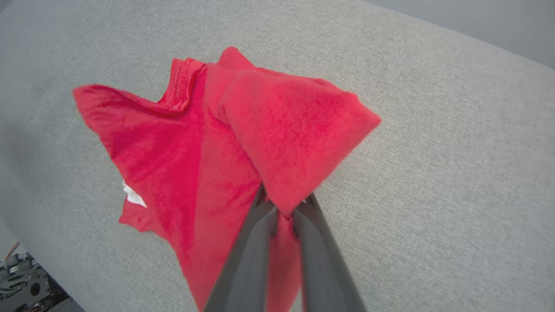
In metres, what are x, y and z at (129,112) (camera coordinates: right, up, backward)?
(-0.138, 0.041, -0.198)

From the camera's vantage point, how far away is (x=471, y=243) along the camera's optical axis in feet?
0.592

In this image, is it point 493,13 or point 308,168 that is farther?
point 493,13

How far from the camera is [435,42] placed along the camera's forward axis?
0.846 feet

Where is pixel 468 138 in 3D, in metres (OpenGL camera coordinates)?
(0.194, 0.017, -0.209)

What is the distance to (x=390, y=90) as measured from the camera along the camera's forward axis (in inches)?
9.11

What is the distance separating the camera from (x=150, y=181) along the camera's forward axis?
7.43 inches

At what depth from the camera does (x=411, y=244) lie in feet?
0.604

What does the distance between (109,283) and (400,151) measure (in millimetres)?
324

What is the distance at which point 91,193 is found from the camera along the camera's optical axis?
23.2 centimetres

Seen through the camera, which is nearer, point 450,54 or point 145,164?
point 145,164

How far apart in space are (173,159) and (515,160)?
330 mm

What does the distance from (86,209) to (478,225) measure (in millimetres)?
394

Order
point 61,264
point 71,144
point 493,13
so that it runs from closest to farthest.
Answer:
point 61,264
point 71,144
point 493,13

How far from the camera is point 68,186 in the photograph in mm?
240

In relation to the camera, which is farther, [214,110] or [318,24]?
[318,24]

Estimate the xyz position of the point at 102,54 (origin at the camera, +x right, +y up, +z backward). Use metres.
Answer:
(-0.238, 0.138, -0.282)

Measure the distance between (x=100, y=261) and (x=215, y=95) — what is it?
0.219m

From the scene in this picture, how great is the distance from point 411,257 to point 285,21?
299 millimetres

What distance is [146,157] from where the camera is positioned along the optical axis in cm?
19.2

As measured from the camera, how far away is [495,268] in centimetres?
17.3

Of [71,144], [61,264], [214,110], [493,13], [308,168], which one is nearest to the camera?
[308,168]

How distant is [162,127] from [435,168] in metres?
0.261
